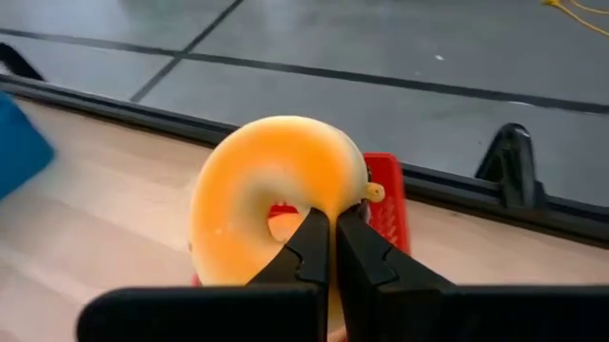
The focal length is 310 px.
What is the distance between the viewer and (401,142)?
51.77 inches

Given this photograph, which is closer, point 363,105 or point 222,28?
point 363,105

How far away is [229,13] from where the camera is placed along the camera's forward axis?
2264 mm

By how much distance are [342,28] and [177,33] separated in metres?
1.148

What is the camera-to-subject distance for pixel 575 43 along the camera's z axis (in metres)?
1.653

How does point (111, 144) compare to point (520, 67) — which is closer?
point (111, 144)

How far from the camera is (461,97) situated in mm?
1455

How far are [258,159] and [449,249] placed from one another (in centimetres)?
17.0

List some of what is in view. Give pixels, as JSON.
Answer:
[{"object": "pale orange ring donut", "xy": [257, 185]}]

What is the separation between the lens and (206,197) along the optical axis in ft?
0.364

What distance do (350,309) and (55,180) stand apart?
0.340 m

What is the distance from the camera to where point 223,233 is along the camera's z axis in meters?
0.107

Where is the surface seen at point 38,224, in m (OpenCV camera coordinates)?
(-0.233, 0.049, 0.270)

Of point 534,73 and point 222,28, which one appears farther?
point 222,28

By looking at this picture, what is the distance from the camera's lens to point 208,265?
0.343 ft

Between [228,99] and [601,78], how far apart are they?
1823 millimetres

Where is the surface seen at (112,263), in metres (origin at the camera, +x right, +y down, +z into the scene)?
(-0.149, 0.074, 0.239)

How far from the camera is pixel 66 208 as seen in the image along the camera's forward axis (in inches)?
10.93
